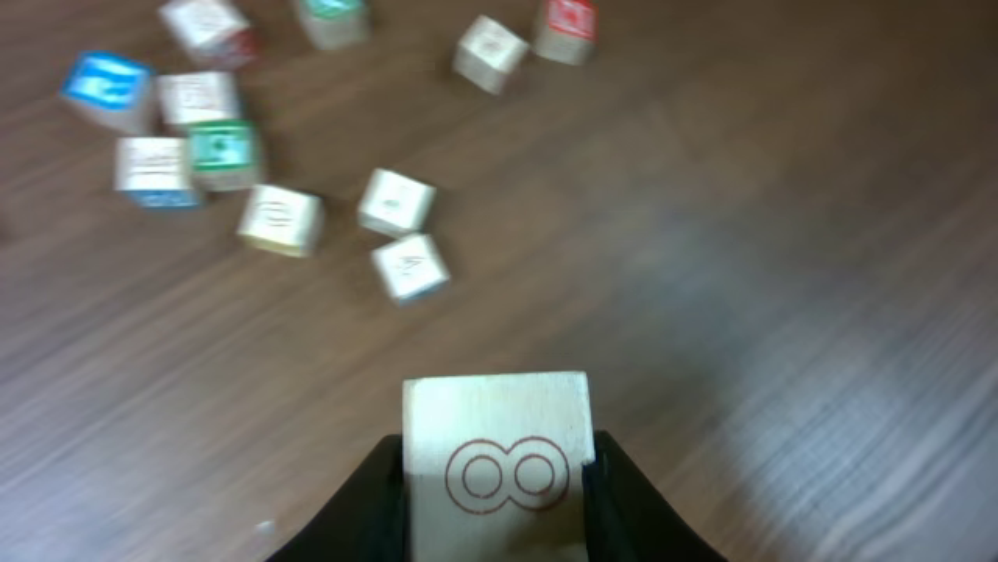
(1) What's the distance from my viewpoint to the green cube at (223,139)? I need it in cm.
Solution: 27.9 centimetres
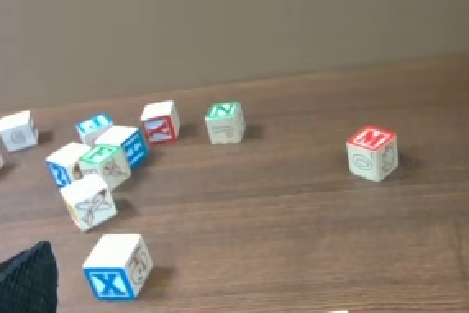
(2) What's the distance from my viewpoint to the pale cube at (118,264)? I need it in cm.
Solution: 33.8 centimetres
